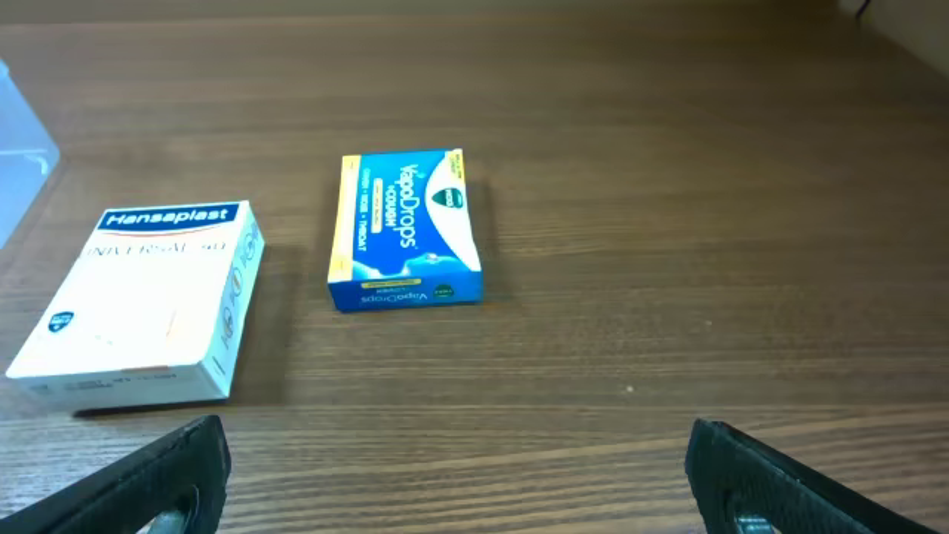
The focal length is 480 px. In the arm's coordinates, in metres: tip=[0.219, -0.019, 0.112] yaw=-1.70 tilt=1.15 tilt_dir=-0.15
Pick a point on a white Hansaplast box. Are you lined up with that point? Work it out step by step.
White Hansaplast box: pixel (141, 303)
Spot straight below the gripper: below the picture
Offset right in the picture ≈ -0.150 m
Offset up in the picture ≈ 0.096 m
Picture right, in the arm's axes = (cos(yaw), sin(yaw)) = (cos(-1.70), sin(-1.70)) = (-0.129, -0.992)
Picture up, in the arm's axes = (-sin(yaw), cos(yaw)) = (0.992, -0.129)
Move = offset right × picture right + offset up × picture up = -0.150 × (-0.129, -0.992) + 0.096 × (0.992, -0.129) = (0.115, 0.136) m
Goal = tip + move = (0.219, -0.019) + (0.115, 0.136) = (0.334, 0.117) m
Distance to move = √(0.115² + 0.136²) = 0.178 m
Lined up (within 0.02 m)? 0.178 ≥ 0.02, so no
